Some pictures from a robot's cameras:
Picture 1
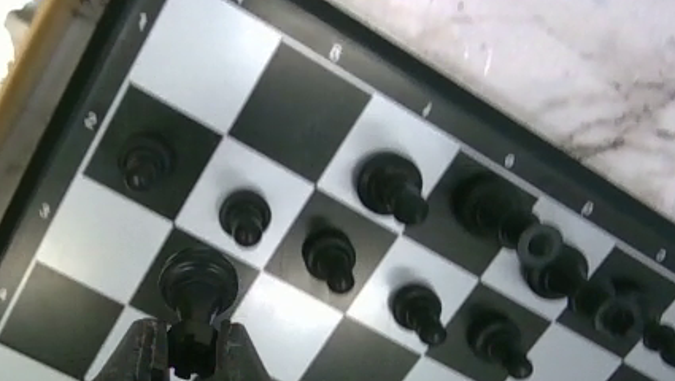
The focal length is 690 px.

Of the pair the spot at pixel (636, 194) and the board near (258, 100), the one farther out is the spot at pixel (636, 194).
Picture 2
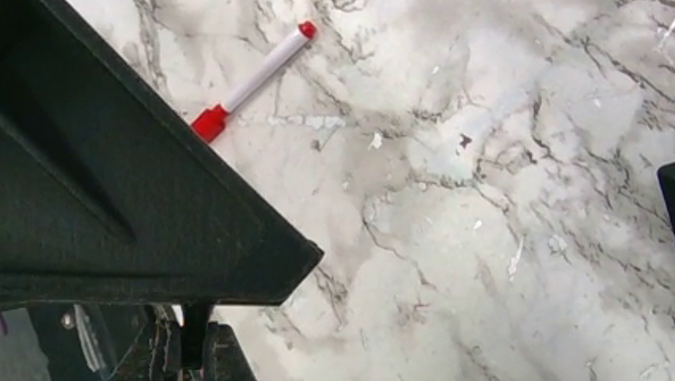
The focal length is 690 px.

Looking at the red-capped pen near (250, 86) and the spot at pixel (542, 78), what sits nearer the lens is the spot at pixel (542, 78).
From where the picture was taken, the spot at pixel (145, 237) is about 0.130 meters away.
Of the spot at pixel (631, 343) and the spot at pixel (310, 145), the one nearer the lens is the spot at pixel (631, 343).
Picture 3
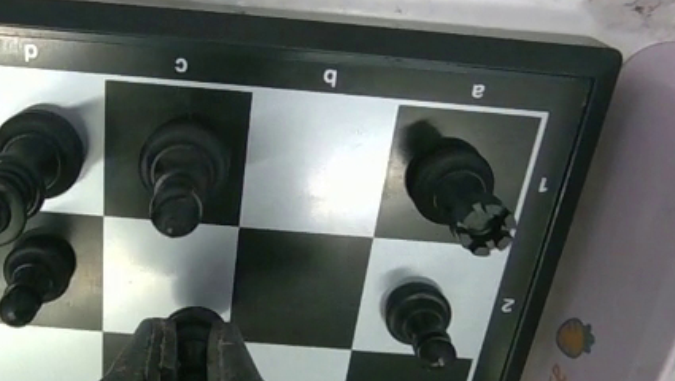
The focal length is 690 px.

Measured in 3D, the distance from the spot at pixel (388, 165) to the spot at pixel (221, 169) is 0.038 meters.
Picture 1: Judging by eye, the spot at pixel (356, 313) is 0.227 meters from the camera.
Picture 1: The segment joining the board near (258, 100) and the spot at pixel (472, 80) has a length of 0.071 meters.
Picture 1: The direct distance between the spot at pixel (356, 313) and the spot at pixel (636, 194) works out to 0.104 meters.
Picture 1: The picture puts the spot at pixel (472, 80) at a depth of 0.230 meters.
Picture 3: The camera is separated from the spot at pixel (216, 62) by 0.145 meters.
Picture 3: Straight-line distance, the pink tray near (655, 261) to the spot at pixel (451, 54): 0.059 meters.
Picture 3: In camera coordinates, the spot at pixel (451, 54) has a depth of 0.153 meters.
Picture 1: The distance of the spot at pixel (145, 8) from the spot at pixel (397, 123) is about 0.080 meters.
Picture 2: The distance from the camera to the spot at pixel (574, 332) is 0.292 meters.
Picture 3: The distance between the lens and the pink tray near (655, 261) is 0.152 meters.
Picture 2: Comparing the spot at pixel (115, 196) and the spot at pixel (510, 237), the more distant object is the spot at pixel (510, 237).
